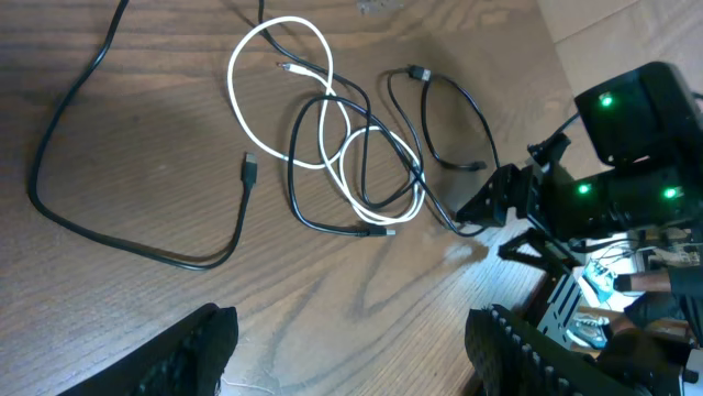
Distance of pixel 219,24 from the lens?
1) 28.5 cm 2) 15.6 cm
1
Identify whichever of pixel 190,261 and pixel 395,262 lies farther from the camera.
1) pixel 395,262 2) pixel 190,261
1
Let me know how far beyond pixel 42,72 pixel 337,167 sits along the viewing direction.
1) 6.1 cm 2) 52.3 cm 3) 25.5 cm 4) 12.5 cm
4
pixel 607,47 or pixel 101,349 nearer to camera
1) pixel 607,47 2) pixel 101,349
2
how far is it pixel 101,349 to pixel 42,72
1) 8.7 cm 2) 31.4 cm 3) 16.5 cm
3
